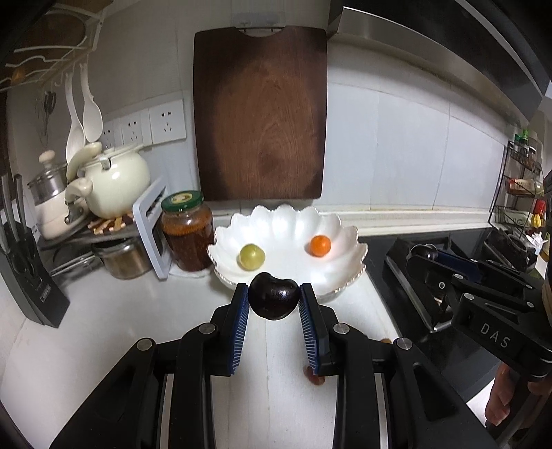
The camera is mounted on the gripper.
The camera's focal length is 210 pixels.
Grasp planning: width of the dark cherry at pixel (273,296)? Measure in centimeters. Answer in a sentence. For the dark cherry at pixel (273,296), the width is 2.8 centimeters.
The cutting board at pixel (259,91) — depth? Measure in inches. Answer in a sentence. The camera sees the cutting board at pixel (259,91) at a depth of 13.5 inches.
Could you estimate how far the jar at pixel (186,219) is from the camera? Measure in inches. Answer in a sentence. The jar at pixel (186,219) lies at roughly 13.8 inches from the camera.
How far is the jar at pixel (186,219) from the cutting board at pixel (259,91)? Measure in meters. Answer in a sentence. The distance from the jar at pixel (186,219) to the cutting board at pixel (259,91) is 0.280 meters.
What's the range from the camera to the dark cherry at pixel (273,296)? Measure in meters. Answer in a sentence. The camera sees the dark cherry at pixel (273,296) at a depth of 0.112 meters.
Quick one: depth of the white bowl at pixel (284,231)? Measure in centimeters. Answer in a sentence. From the viewpoint of this photo, the white bowl at pixel (284,231) is 49.3 centimeters away.
